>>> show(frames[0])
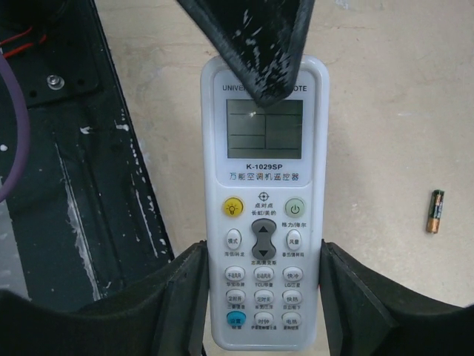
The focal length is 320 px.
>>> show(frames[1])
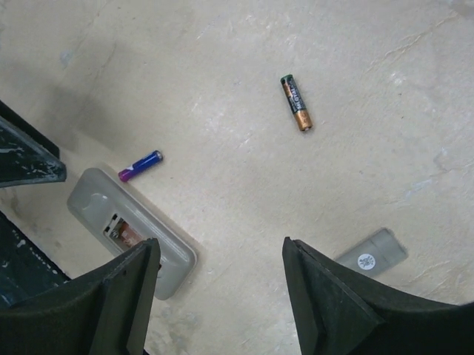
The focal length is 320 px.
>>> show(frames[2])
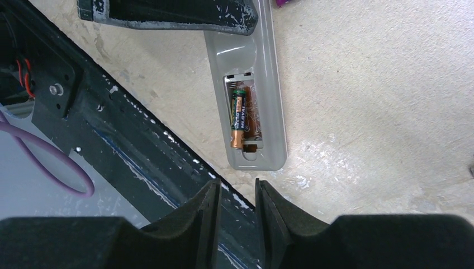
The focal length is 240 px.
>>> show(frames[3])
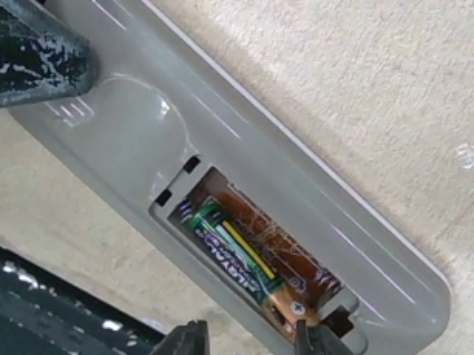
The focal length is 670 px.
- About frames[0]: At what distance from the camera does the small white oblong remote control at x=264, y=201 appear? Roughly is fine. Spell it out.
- Thirteen centimetres.
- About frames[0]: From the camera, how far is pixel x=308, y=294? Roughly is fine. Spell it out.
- Thirteen centimetres.
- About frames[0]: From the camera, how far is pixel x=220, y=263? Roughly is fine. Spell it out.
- Fourteen centimetres.
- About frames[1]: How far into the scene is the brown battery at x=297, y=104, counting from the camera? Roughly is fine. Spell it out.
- Twenty-four centimetres.
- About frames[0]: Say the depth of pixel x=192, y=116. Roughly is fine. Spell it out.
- Thirty-one centimetres.
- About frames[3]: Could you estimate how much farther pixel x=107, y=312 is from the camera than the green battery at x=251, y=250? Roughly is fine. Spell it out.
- Five centimetres.
